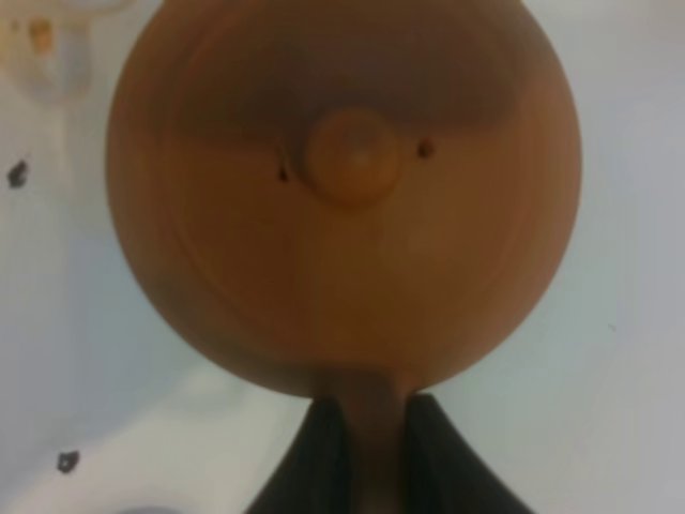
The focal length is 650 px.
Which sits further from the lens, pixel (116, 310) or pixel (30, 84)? pixel (116, 310)
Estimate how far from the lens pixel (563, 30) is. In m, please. 0.277 meters
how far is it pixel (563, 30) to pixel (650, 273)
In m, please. 0.119 meters
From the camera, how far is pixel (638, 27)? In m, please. 0.273 meters
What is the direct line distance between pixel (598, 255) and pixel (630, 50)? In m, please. 0.092 meters
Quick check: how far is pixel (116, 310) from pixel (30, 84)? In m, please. 0.073 meters
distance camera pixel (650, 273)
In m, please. 0.308 meters
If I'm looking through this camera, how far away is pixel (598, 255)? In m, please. 0.309 meters
